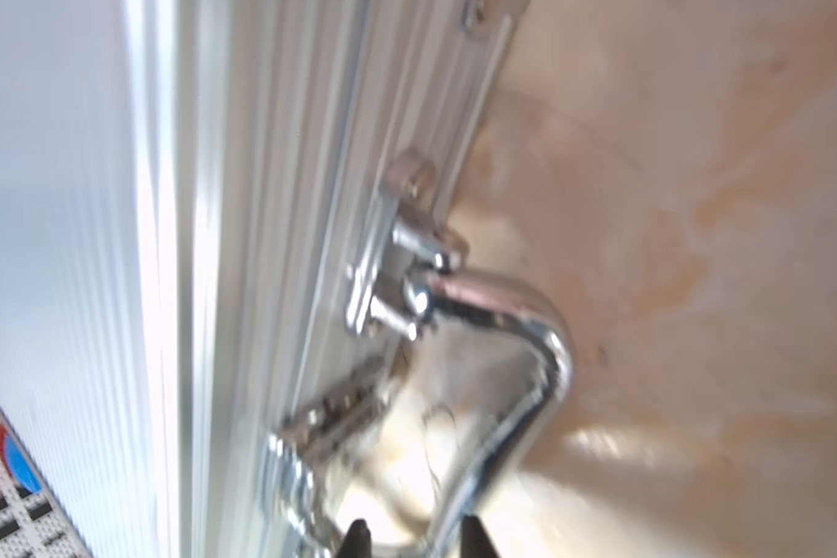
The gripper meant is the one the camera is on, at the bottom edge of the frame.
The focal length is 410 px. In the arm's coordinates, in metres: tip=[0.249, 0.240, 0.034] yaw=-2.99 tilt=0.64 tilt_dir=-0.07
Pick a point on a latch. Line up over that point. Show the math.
Latch: pixel (412, 283)
Going straight down, the gripper lands at: (440, 506)
Offset right in the picture ≈ 0.001 m
Offset up in the picture ≈ 0.060 m
Picture right, in the arm's axes = (cos(yaw), sin(yaw)) = (cos(-2.99), sin(-2.99)) = (-0.989, -0.151)
Picture up, in the arm's axes = (-sin(yaw), cos(yaw)) = (0.151, -0.989)
Move = offset right × picture right + offset up × picture up = 0.001 × (-0.989, -0.151) + 0.060 × (0.151, -0.989) = (0.008, -0.059) m
Goal = tip + move = (0.249, 0.240) + (0.008, -0.059) = (0.257, 0.181) m
Distance to move = √(0.008² + (-0.059)²) = 0.060 m
Lined up before the move (within 0.02 m)? 0.060 ≥ 0.02, so no
